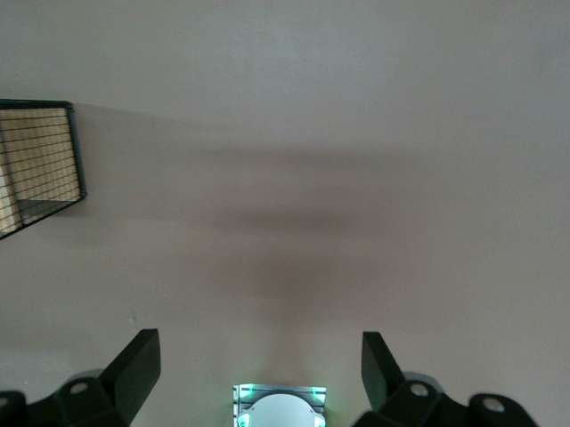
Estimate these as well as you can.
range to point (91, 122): 55.0 centimeters
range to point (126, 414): 12.4 centimeters
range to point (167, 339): 68.6 centimeters
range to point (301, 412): 69.6 centimeters
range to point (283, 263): 62.8 centimeters
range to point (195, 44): 51.1 centimeters
